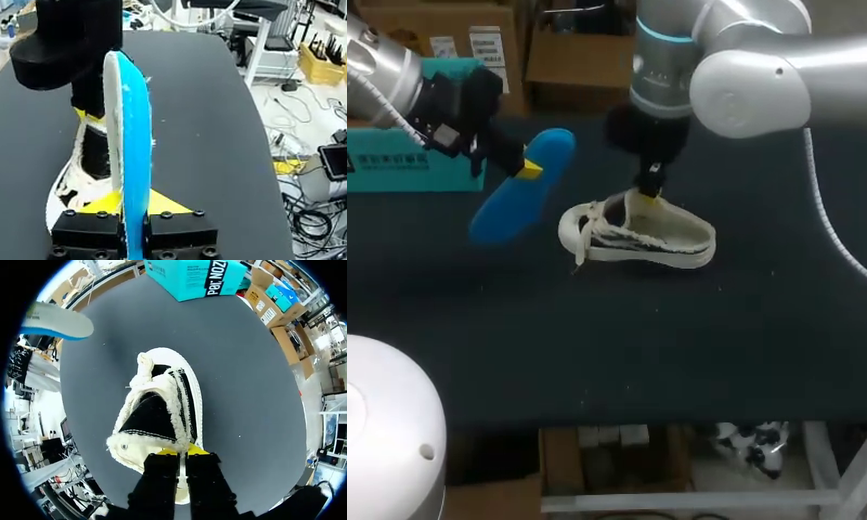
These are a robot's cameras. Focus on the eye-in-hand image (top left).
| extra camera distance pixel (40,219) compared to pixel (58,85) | 4.9 inches |
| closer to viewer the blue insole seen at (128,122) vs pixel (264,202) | the blue insole seen at (128,122) |
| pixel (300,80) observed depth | 76.6 inches |
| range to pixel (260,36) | 57.6 inches |
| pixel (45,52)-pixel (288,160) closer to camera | pixel (45,52) |
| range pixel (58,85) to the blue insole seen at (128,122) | 5.1 inches |
